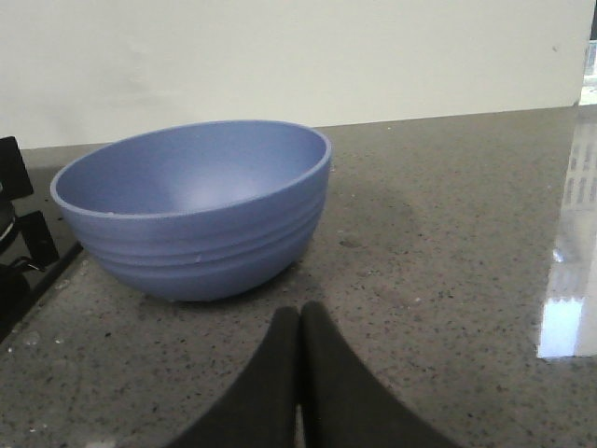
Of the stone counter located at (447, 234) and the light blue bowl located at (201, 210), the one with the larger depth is the stone counter.
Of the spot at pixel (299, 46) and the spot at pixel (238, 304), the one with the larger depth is the spot at pixel (299, 46).
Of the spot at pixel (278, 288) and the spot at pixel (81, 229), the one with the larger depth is the spot at pixel (278, 288).
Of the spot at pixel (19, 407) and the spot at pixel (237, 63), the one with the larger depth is the spot at pixel (237, 63).
